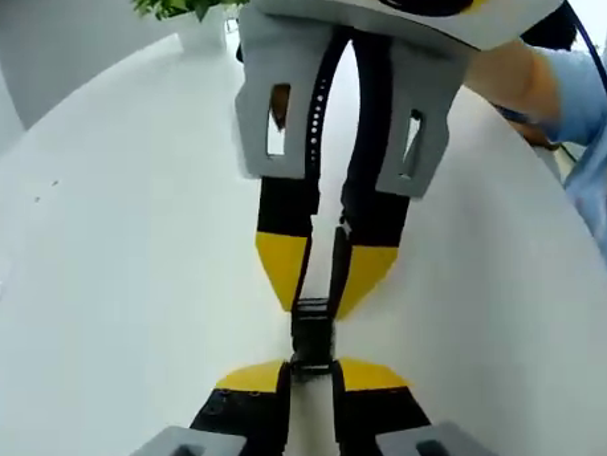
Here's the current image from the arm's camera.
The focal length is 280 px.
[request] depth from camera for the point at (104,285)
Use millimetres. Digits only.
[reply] 160
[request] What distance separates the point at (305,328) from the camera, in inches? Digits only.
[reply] 5.0
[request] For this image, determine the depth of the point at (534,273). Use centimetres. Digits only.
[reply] 14.8
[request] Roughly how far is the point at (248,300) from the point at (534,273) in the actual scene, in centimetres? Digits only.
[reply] 19.6
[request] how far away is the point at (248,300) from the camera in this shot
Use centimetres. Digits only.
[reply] 15.3
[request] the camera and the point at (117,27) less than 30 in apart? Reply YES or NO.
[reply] NO
